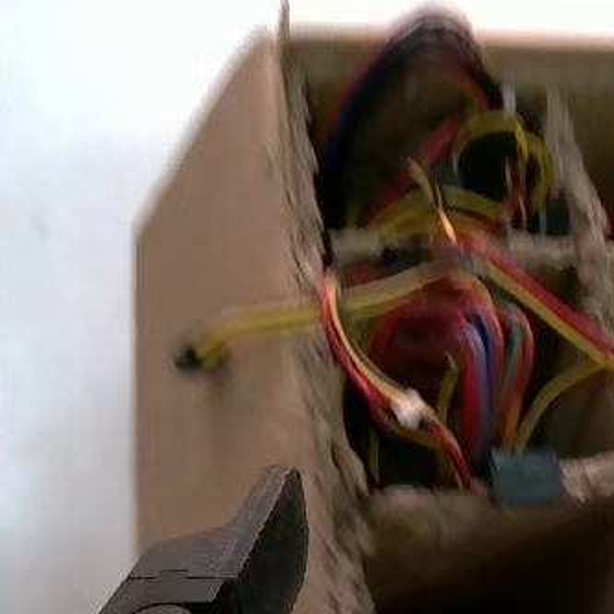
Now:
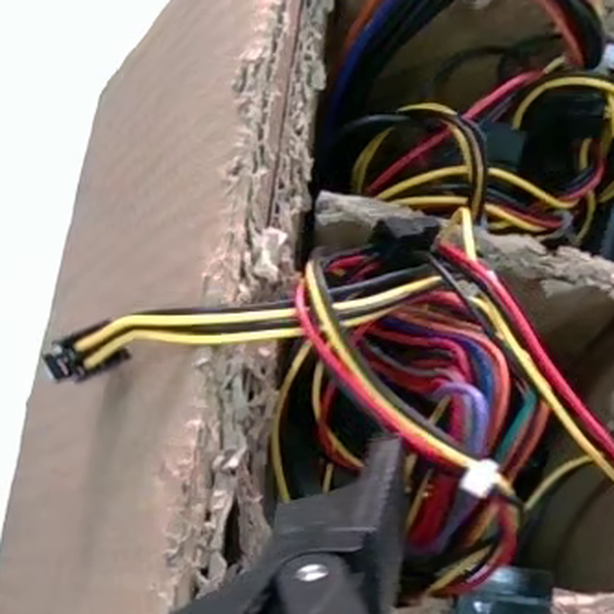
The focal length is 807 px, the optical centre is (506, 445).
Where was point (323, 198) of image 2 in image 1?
[334, 234]
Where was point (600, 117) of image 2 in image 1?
[513, 150]
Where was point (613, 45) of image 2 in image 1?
[509, 97]
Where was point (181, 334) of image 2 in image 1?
[268, 332]
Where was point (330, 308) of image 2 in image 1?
[366, 294]
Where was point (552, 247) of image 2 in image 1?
[503, 239]
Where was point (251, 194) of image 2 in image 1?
[291, 235]
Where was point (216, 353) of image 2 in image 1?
[298, 338]
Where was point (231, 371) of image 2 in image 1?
[310, 349]
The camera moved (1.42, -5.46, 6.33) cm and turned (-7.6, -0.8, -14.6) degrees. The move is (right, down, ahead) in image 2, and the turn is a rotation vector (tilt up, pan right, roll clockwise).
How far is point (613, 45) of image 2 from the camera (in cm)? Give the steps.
Match in image 1: (509, 97)
Lens distortion: small
With the camera's turn undone = (509, 97) rotated by (7.6, 0.8, 14.6) degrees = (629, -23)
Parallax in y = -23 - 45 = -68 px
Pixels from centre = -23 - 445 = -468 px
Depth = (focal length × move down - pixels from centre × move ahead) / parallax = (807 × (-5.46) - (-468) × 6.33) / (-68) = (-4406.22 - (-2962.44)) / (-68) = -1443.78 / (-68) = 21.2 cm
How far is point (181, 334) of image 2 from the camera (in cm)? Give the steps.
Match in image 1: (268, 332)
Lens distortion: small
With the camera's turn undone = (268, 332) rotated by (7.6, 0.8, 14.6) degrees = (323, 165)
Parallax in y = 165 - 334 = -169 px
Pixels from centre = 165 - 445 = -280 px
Depth = (focal length × move down - pixels from centre × move ahead) / parallax = (807 × (-5.46) - (-280) × 6.33) / (-169) = (-4406.22 - (-1772.4)) / (-169) = -2633.82 / (-169) = 15.6 cm
